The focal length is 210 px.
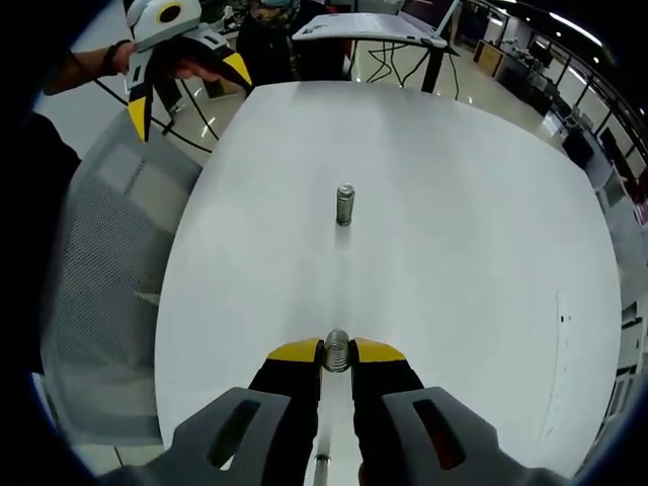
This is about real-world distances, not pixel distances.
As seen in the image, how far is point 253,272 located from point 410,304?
6.37 inches

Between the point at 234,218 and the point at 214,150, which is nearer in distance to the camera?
the point at 234,218

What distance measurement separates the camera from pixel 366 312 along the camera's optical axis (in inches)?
7.68

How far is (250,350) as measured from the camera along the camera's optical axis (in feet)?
0.594

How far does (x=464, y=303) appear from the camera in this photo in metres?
0.194

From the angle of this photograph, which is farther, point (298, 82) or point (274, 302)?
point (298, 82)

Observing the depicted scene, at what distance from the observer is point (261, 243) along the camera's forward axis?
0.223 meters

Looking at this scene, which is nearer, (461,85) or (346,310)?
(346,310)

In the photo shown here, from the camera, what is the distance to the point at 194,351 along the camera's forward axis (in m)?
0.177

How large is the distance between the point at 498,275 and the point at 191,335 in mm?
364

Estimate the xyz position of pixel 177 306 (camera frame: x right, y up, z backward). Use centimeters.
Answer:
(-17.9, -6.8, -19.5)

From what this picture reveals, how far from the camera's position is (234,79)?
14.9cm

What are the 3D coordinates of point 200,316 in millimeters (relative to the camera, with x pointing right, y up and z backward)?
(-141, -75, -192)

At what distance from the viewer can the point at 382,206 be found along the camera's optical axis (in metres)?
0.238

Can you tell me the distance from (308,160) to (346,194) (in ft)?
0.397

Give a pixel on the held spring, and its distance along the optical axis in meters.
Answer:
[335, 350], 0.109 meters

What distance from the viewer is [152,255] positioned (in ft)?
0.744

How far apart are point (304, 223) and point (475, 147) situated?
0.327 m
